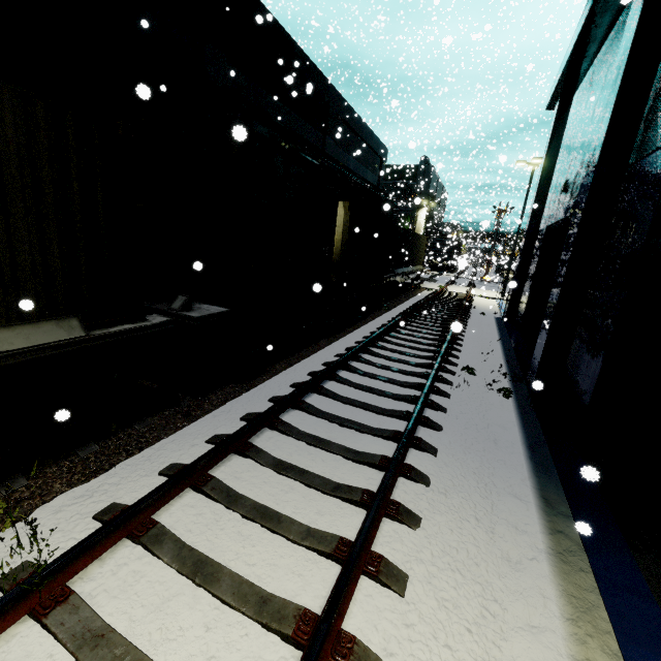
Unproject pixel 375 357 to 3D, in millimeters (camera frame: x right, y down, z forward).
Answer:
(1233, 751, 9070)

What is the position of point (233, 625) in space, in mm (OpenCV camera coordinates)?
(-754, 2304, 2582)

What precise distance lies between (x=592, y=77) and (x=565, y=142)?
267 centimetres

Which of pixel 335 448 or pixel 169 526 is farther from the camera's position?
pixel 335 448

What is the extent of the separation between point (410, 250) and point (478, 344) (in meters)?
12.5

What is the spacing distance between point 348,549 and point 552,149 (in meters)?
18.1

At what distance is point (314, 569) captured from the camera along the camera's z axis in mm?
3068

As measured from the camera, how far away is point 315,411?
580 cm

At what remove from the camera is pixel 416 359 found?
9320 mm

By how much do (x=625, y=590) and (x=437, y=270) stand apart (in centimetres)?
5553

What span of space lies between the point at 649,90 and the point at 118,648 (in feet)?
34.9

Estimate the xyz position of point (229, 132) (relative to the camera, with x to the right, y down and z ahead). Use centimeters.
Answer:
(-174, -341, 570)

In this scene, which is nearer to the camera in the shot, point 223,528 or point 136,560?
point 136,560

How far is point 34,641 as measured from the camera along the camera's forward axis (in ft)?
7.66

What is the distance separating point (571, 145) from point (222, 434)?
1536cm

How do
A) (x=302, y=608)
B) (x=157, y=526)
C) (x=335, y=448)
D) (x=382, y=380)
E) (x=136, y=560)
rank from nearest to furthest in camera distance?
(x=302, y=608)
(x=136, y=560)
(x=157, y=526)
(x=335, y=448)
(x=382, y=380)

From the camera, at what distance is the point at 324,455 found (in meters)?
4.73

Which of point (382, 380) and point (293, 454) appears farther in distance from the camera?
point (382, 380)

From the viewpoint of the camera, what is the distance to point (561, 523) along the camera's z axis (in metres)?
4.12

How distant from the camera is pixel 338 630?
2.52 meters

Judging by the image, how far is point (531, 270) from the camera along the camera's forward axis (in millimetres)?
15188

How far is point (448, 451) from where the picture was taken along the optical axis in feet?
17.0

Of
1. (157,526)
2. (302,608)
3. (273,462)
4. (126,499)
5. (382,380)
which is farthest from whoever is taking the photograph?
(382,380)
